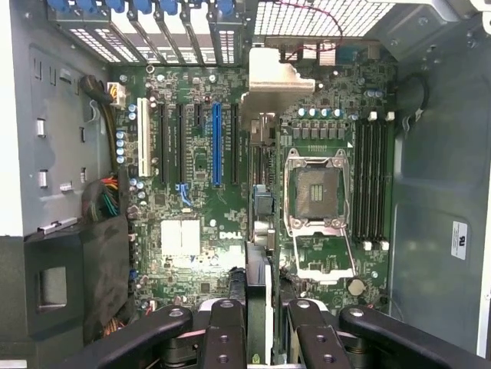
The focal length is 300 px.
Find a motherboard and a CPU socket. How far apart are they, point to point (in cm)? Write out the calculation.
Motherboard: pixel (191, 231), depth: about 34.9 cm
CPU socket: pixel (316, 192), depth: about 35.2 cm
Gap across the image: about 15.2 cm
Depth gap = 35.2 - 34.9 = 0.3 cm
Total distance = sqrt(gap across the image^2 + depth gap^2) = sqrt(15.2^2 + 0.3^2) = 15.2 cm
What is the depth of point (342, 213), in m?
0.355
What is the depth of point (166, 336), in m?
0.088
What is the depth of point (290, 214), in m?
0.353
